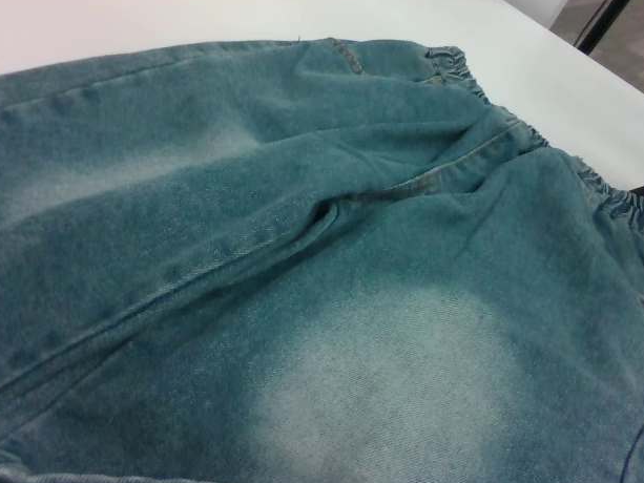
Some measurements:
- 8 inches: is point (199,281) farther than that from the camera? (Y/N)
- Y
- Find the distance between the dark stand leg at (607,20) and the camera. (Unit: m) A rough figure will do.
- 1.53 meters
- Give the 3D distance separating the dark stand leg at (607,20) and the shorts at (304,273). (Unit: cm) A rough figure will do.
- 151 centimeters
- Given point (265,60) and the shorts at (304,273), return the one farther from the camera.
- Point (265,60)
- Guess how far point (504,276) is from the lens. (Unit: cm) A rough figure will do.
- 36 centimeters
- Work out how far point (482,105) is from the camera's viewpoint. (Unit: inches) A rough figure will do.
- 18 inches
